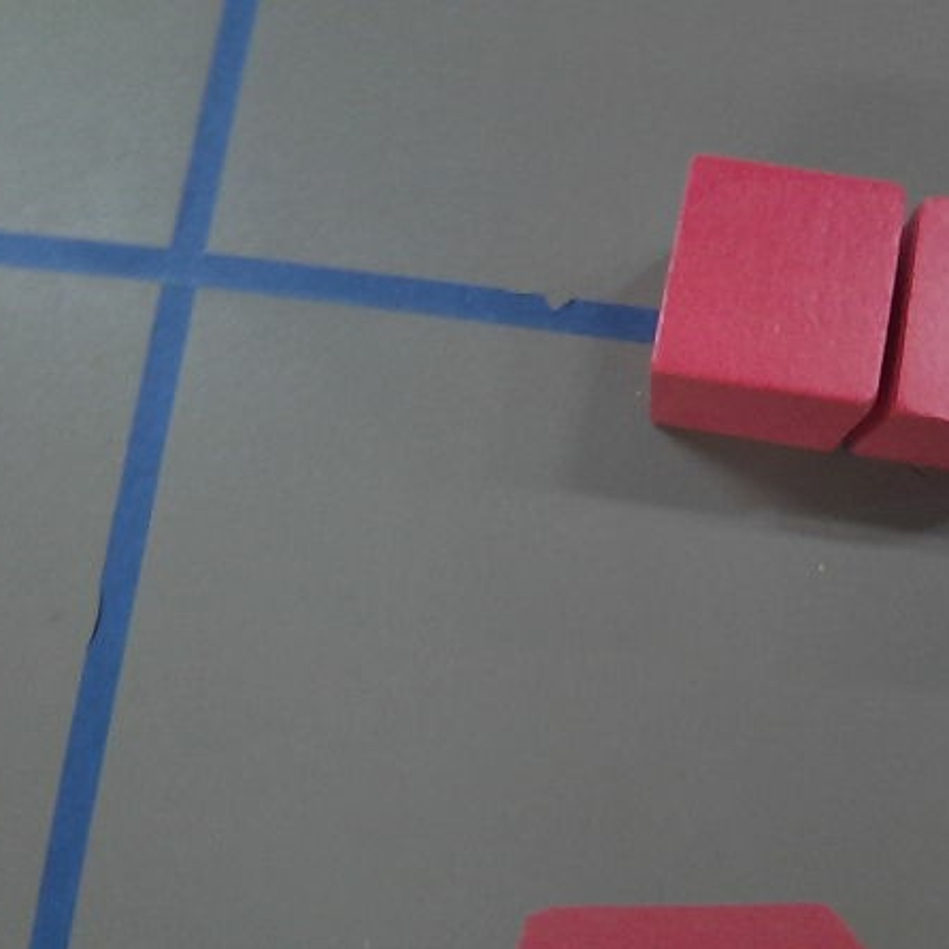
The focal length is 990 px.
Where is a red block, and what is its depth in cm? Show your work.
Location: (771, 339)
Edge pixels: (755, 437), (796, 170)
Apparent size = sqrt((796 - 755)^2 + (437 - 170)^2) = 270 px
True size ≈ 6.4 cm
Distance from the camera = focal length * true size / apparent size = 990 * 6.4 / 270 = 23.5 cm
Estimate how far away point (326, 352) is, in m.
0.269
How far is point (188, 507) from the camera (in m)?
0.264
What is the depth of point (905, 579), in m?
0.255
